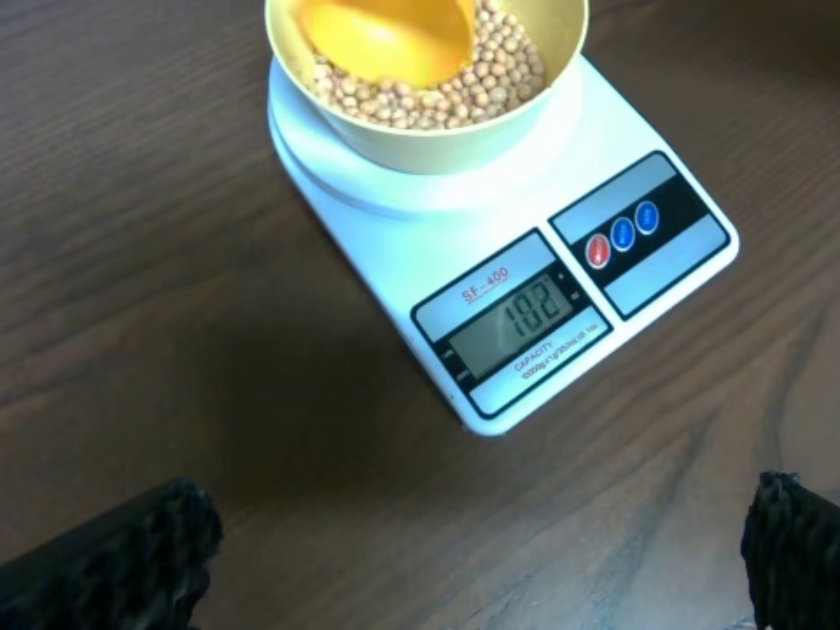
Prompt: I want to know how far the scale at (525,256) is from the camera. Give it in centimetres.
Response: 24.5 cm

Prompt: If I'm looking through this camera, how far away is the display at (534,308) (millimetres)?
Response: 239 mm

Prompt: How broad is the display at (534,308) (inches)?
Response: 0.8 in

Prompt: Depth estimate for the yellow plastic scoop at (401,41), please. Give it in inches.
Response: 9.3 in

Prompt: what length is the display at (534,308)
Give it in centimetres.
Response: 5.0 cm

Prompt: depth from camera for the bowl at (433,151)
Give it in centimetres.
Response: 21.5 cm

